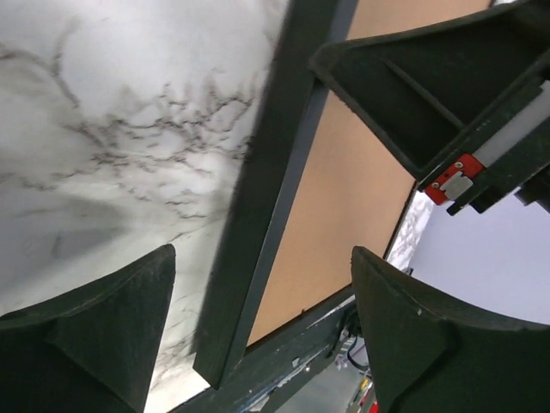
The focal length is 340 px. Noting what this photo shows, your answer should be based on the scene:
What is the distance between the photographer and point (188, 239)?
0.615ft

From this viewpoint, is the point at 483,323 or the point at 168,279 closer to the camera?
the point at 483,323

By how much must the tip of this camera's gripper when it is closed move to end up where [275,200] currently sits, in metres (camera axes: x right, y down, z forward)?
(0.005, -0.024, 0.037)

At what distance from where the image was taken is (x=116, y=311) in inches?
3.69

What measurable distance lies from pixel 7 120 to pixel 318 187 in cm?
18.1

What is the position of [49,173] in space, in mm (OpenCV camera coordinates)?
(-81, -13, 119)

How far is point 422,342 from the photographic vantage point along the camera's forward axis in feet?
0.247

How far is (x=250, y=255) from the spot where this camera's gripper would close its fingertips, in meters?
0.050

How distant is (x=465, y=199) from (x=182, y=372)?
21.5cm

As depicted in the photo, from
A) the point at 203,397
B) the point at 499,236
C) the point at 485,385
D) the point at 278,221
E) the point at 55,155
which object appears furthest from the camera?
the point at 499,236

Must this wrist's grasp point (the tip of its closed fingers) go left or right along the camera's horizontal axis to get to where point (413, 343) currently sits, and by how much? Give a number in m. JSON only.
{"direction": "right", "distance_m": 0.039}

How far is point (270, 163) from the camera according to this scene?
0.614 ft

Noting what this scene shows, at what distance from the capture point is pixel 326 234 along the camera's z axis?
28.9 centimetres

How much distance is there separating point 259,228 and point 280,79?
0.082 m

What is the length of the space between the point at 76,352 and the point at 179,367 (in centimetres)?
17.3

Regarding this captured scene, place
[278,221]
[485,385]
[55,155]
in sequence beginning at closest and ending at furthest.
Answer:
[485,385]
[55,155]
[278,221]

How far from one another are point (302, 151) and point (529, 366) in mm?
149

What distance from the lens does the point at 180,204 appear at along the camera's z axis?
17.3 centimetres

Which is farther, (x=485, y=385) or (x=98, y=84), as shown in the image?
(x=98, y=84)

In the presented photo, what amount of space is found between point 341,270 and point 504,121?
26.3 centimetres

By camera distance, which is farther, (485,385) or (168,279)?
(168,279)

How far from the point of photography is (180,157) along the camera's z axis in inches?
6.36

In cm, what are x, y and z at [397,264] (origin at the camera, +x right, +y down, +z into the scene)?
(25.2, 11.4, 70.8)

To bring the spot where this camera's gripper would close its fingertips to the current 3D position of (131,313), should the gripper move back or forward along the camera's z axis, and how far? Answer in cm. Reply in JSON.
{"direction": "back", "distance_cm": 4.6}

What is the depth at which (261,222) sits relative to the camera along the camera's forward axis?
19.2 centimetres

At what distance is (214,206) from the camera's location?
0.636ft

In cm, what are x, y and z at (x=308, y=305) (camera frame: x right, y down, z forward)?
(2.8, 8.8, 31.1)
